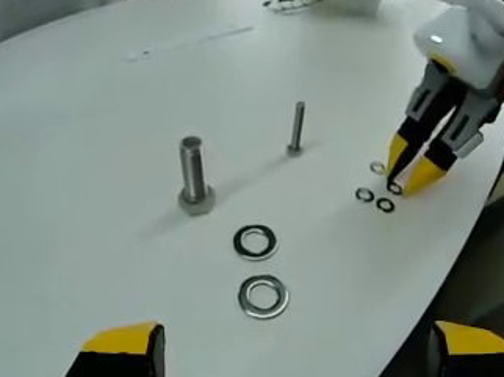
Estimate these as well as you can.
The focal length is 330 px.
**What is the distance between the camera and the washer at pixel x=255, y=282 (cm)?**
24.2 cm

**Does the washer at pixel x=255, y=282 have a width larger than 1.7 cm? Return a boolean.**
true

